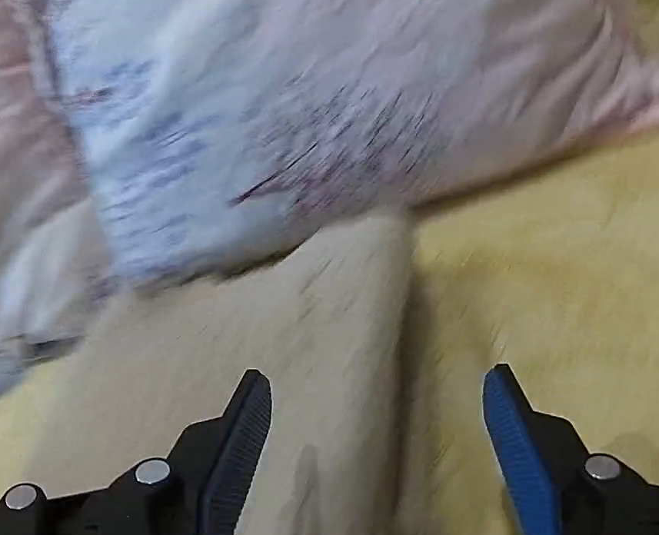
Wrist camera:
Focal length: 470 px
**Checking: how far is the spot at x=161, y=136 from my camera right now?
(a) 7 cm
(b) 14 cm
(c) 4 cm
(d) 29 cm**
d

**Would you say the spot at x=462, y=393 is behind the spot at x=273, y=258, depth-wise, from the camera's view?
(a) Yes
(b) No**
b

**So how far away from us is the spot at x=580, y=88 in this picture?
(a) 23 cm
(b) 55 cm
(c) 36 cm
(d) 15 cm**
a

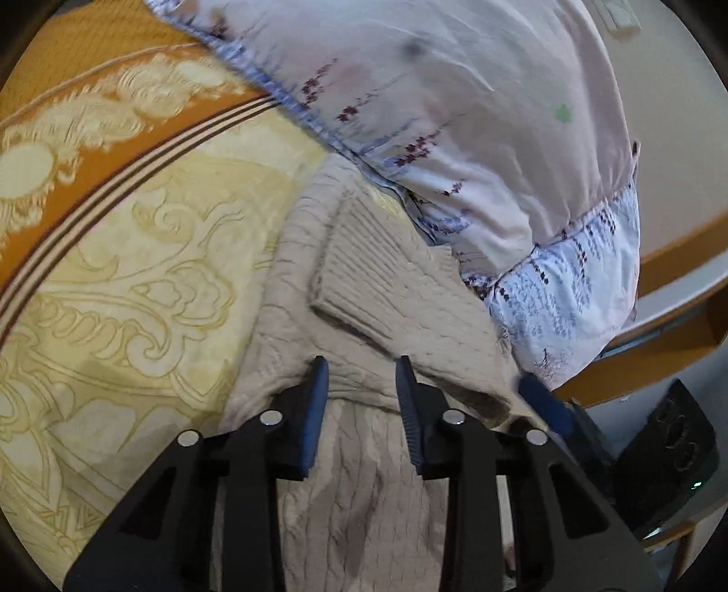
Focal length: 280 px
**Checking: how far is the spot at x=171, y=94 from my camera right now?
(a) 38 cm
(b) 11 cm
(c) 20 cm**
b

**Would you say the spot at x=415, y=157 is behind the spot at x=137, y=242, depth-wise, from the camera's view?
(a) No
(b) Yes**
b

**So how far away from us is the spot at x=319, y=283 in this picture?
(a) 8 cm
(b) 21 cm
(c) 13 cm**
c

